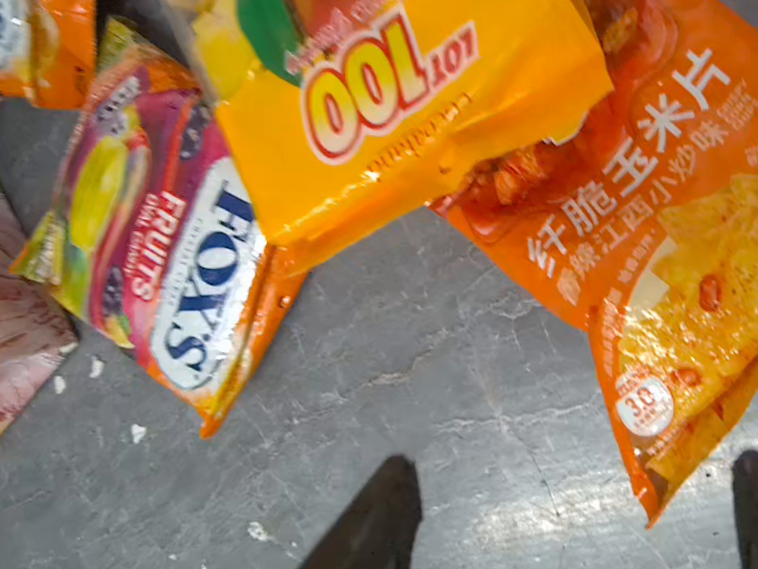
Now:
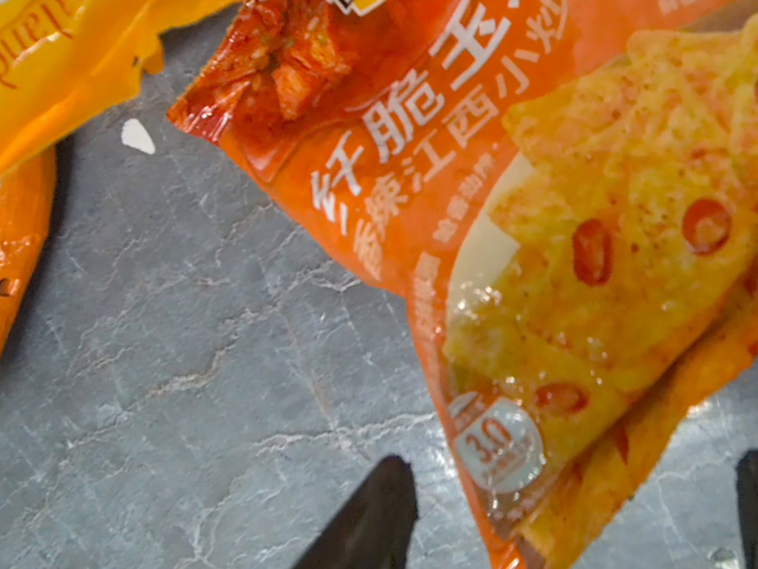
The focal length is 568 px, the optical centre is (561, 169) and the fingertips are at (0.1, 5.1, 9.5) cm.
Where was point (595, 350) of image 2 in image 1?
[708, 349]
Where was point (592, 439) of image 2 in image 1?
[701, 407]
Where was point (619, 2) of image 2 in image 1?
[724, 156]
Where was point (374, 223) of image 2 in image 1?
[575, 270]
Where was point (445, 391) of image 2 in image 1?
[615, 371]
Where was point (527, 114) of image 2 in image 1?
[672, 215]
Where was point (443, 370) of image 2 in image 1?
[616, 357]
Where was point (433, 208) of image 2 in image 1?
[616, 263]
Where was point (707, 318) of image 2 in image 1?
out of view
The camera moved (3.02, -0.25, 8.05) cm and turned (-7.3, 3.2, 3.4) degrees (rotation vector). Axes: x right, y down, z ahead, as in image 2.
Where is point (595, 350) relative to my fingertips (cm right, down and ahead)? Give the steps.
In image 1: (708, 349)
Lens distortion: small, but non-square pixels can throw off triangulation
Estimated depth ≈ 9.3 cm
Right of the camera ≈ 0.6 cm
Down from the camera ≈ 2.8 cm
From the fingertips = (right, down, depth) - fingertips = (0.6, 2.8, 9.3) - (0.1, 5.1, 9.5) = (0.5, -2.3, -0.2) cm
Between the fingers? no
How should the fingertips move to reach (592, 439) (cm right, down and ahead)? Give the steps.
In image 1: (701, 407)
Lens distortion: small
With the camera's turn undone = (701, 407) rotated by (7.3, -3.2, -3.4) degrees = (674, 316)
Parallax in y = 316 - 439 = -123 px
Pixels from centre = 316 - 169 = 147 px
Depth = (focal length × move down - pixels from centre × move ahead) / parallax = (568 × (-0.25) - 147 × 8.05) / (-123) = (-142 - 1183.35) / (-123) = -1325.35 / (-123) = 10.8 cm
Right of the camera ≈ 0.6 cm
Down from the camera ≈ 4.7 cm
From the fingertips = (right, down, depth) - fingertips = (0.6, 4.7, 10.8) - (0.1, 5.1, 9.5) = (0.5, -0.4, 1.3) cm
Between the fingers? maybe
